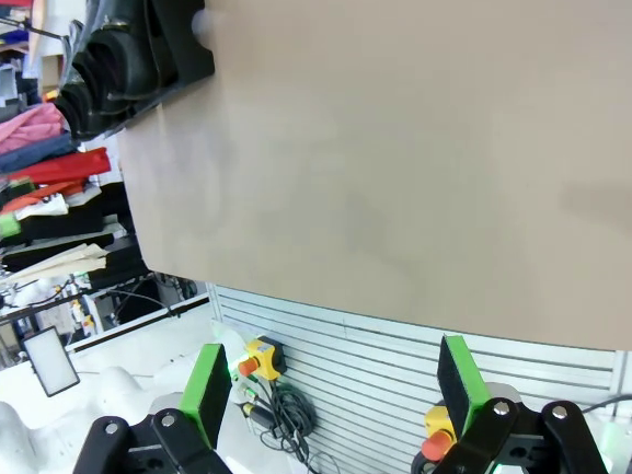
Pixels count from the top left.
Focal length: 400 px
Which one is less deep in the scene, the surface at x=257, y=302 or the surface at x=572, y=262?
surface at x=572, y=262

Which one is less deep in the scene, the surface at x=551, y=126 or the surface at x=240, y=187?
surface at x=551, y=126

Which one is less deep in the scene, the surface at x=608, y=170 or the surface at x=8, y=169?
surface at x=608, y=170

Quick sanity check: the surface at x=35, y=120 more than 230 centimeters out from the camera?
no

How far do you reckon the surface at x=35, y=120 is from the surface at x=240, y=187, in centimeters?
165.1

